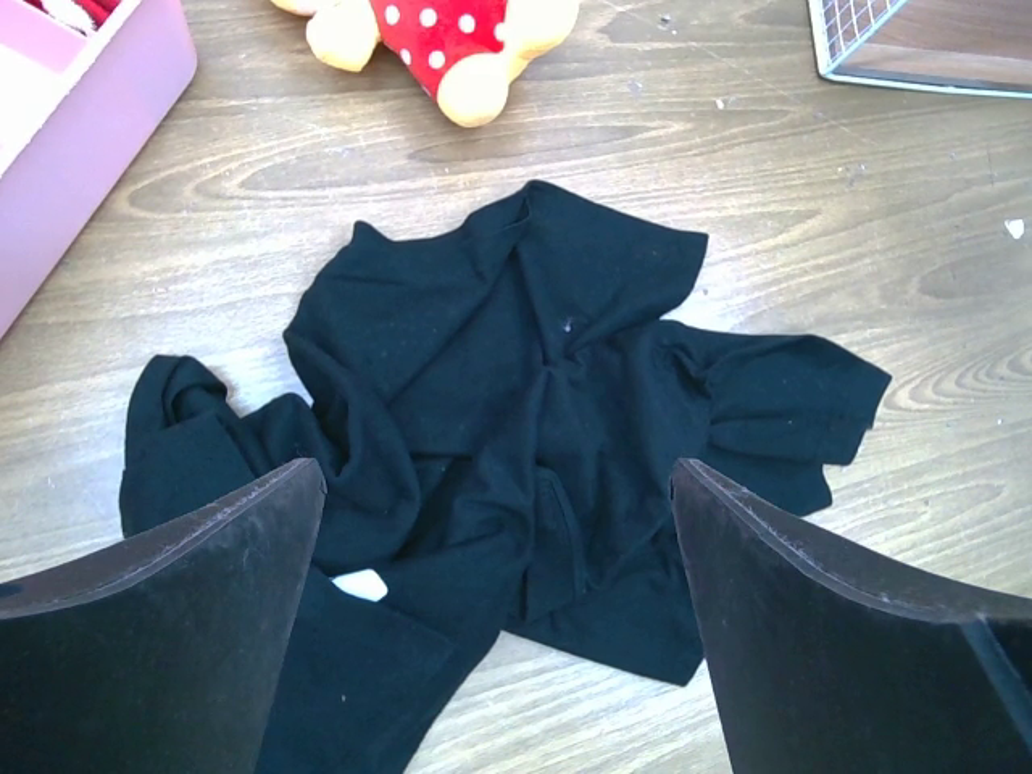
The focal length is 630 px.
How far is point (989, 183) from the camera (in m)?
0.458
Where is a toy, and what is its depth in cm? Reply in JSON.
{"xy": [463, 49], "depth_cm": 32.9}
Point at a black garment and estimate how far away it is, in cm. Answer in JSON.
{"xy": [510, 402], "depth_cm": 33.9}
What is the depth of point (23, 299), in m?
0.308
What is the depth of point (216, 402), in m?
0.299
